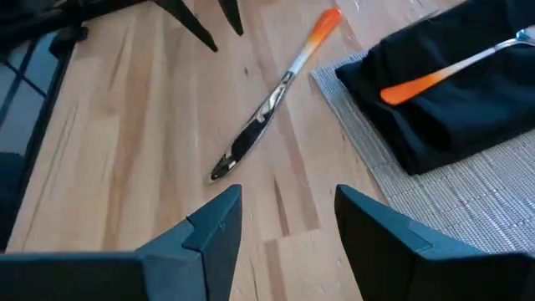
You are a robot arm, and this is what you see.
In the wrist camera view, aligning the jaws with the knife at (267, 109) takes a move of 0.4 inches left and 0.2 inches up.
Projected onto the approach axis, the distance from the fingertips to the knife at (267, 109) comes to 6.0 inches.
